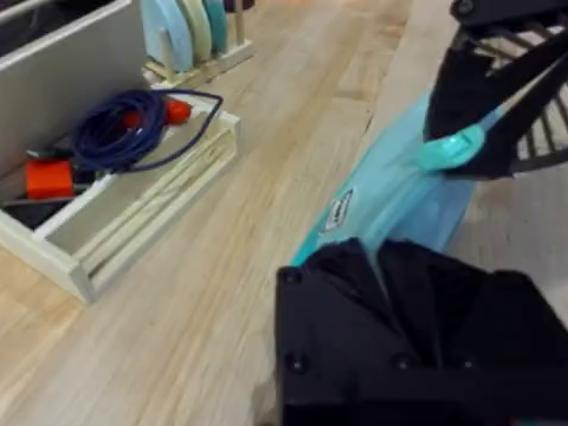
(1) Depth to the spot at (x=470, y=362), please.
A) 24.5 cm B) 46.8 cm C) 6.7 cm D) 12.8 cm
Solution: D
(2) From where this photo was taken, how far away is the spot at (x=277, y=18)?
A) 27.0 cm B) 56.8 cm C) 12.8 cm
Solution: B
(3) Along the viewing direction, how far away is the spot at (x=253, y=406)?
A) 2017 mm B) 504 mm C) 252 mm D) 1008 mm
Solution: C
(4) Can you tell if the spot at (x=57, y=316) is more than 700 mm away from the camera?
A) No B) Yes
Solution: A
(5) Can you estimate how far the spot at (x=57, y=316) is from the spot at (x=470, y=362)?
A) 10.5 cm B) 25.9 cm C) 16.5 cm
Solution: B
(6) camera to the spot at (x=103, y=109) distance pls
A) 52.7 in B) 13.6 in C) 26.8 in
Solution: B
